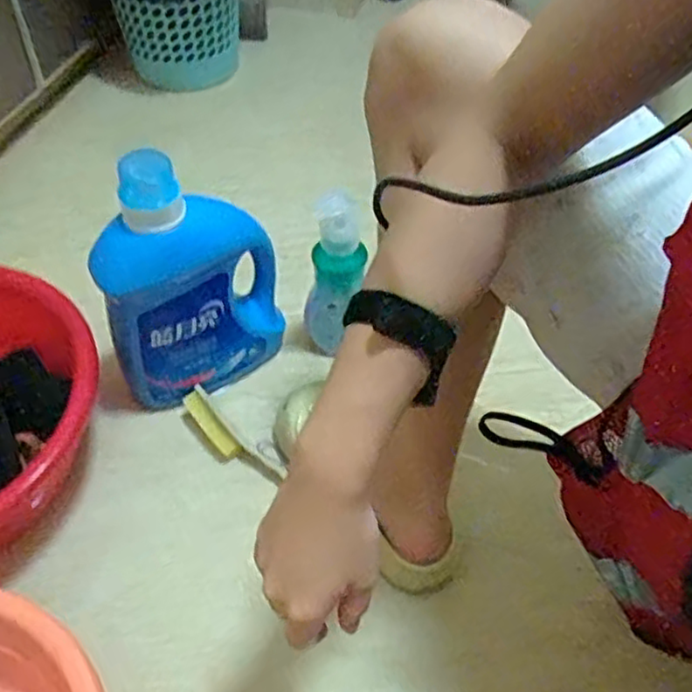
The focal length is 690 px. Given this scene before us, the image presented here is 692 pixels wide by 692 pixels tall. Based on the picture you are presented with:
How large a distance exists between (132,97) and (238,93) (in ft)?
0.696

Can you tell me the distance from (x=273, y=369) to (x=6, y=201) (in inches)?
22.86

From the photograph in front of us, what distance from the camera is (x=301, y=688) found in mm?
644

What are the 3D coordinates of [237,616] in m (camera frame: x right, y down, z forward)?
(-0.104, 0.259, 0.666)

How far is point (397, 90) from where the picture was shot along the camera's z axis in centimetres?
49.0

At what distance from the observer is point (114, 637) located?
0.646 m

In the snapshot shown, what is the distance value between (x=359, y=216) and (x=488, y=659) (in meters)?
0.456

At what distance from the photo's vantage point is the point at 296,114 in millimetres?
1378

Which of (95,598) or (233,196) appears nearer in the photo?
(95,598)

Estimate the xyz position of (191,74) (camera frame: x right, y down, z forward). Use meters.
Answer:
(-0.264, -0.465, 1.190)

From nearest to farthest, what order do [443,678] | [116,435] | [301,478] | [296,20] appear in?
[301,478] < [443,678] < [116,435] < [296,20]

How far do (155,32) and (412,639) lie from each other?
958 millimetres

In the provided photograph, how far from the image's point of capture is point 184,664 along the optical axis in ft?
2.097

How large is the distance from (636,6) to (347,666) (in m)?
0.580

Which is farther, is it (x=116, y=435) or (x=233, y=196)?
(x=233, y=196)

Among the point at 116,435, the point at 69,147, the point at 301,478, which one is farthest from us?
the point at 69,147

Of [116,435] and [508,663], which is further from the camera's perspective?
[116,435]

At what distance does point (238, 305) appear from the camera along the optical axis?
0.769 m

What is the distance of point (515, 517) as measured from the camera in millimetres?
693

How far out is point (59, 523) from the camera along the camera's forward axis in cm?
71.3

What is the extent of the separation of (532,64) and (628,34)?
52mm

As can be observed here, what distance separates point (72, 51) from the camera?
3.673 ft

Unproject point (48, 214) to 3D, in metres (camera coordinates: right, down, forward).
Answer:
(-0.505, -0.223, 1.178)
